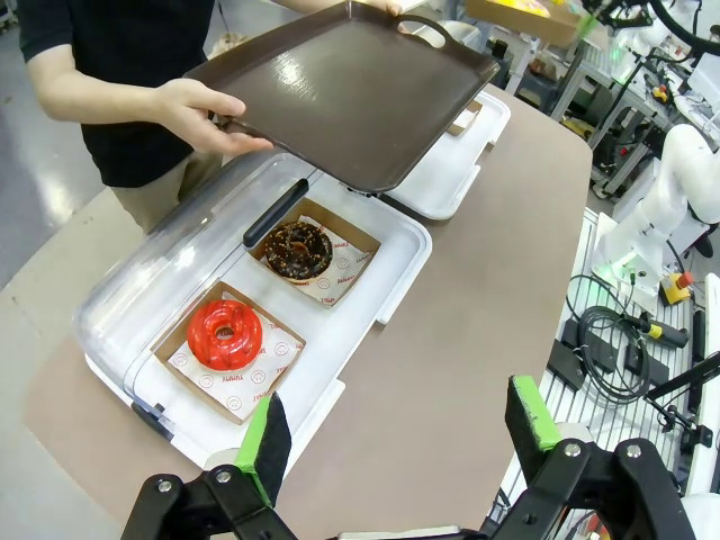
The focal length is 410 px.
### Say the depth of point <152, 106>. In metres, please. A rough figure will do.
0.37 m.

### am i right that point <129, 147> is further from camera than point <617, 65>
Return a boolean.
False

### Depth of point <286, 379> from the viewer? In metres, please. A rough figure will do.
0.48 m.

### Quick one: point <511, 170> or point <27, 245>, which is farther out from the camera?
Point <27, 245>.

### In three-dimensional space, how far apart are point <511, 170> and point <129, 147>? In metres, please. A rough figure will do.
0.72 m.

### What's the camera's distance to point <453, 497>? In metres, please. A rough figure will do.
0.45 m.

